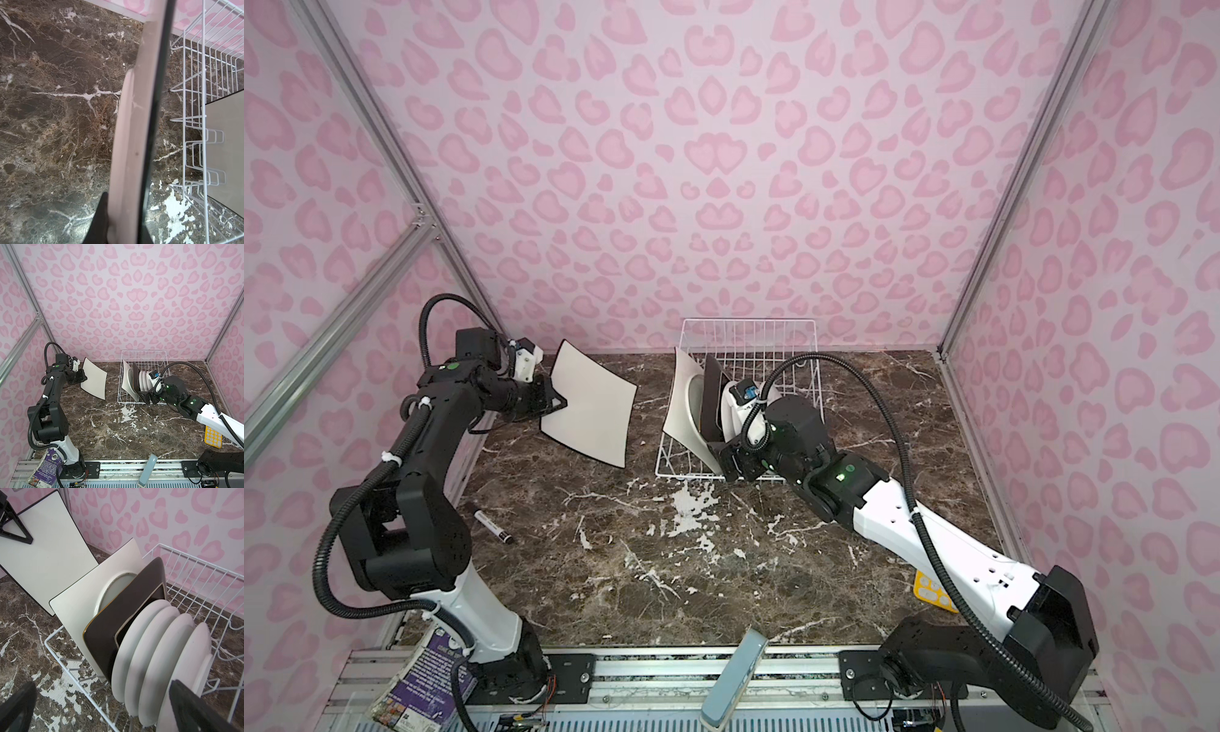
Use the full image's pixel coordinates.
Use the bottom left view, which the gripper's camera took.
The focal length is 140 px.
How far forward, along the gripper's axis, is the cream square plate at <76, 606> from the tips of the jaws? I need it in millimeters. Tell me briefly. Something like 125 mm.
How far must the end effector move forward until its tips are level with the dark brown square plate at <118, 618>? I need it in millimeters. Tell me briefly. I'd say 106 mm.
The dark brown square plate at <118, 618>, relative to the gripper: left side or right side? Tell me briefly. right
